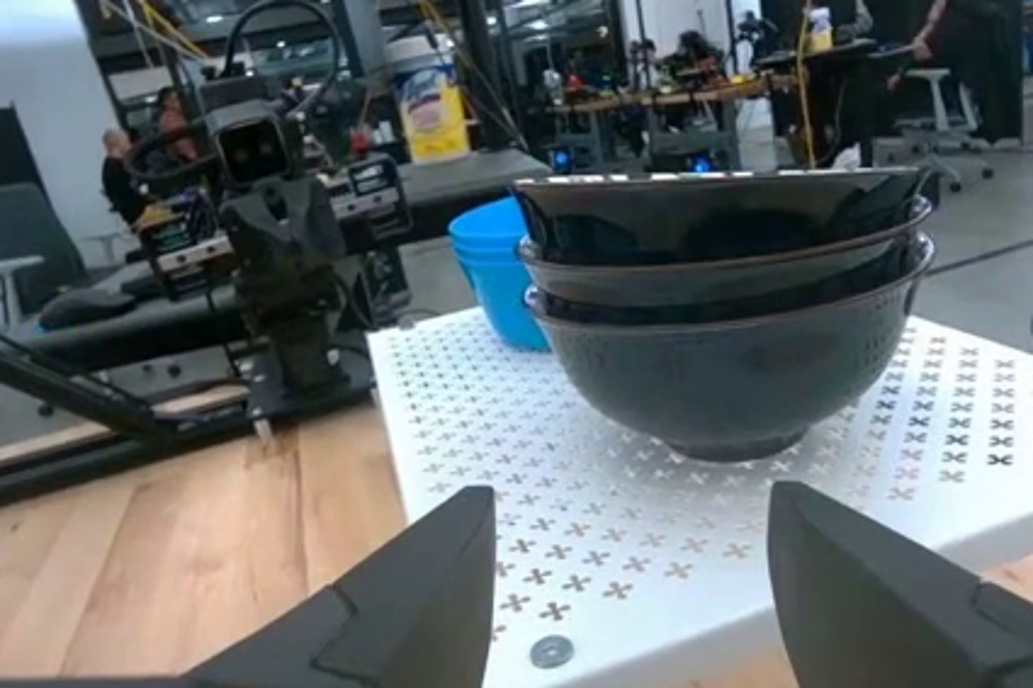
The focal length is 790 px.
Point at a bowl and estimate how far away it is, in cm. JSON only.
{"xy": [720, 387], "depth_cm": 19.9}
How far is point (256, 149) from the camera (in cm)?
58.7
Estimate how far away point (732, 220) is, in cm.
17.9
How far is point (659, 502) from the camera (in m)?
0.227
